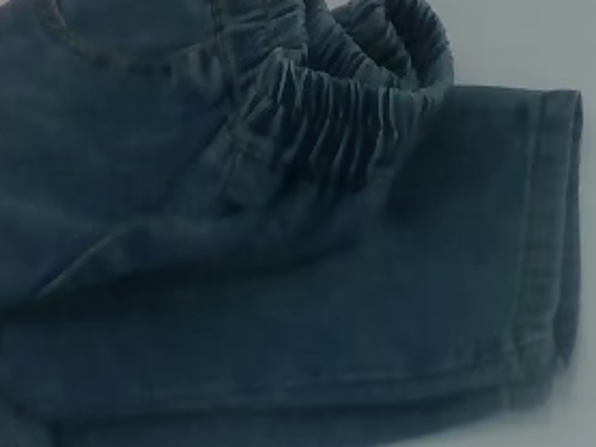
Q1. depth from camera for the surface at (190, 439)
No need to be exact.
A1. 21in

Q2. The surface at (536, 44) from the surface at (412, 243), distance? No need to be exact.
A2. 7in

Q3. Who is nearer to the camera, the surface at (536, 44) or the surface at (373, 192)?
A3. the surface at (373, 192)

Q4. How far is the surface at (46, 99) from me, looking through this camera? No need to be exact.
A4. 25in

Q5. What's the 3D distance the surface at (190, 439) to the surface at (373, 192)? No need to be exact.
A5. 5in

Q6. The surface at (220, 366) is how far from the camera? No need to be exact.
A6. 21in

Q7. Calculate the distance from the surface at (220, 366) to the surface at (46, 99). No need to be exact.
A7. 7in

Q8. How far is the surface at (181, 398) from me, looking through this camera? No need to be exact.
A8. 21in

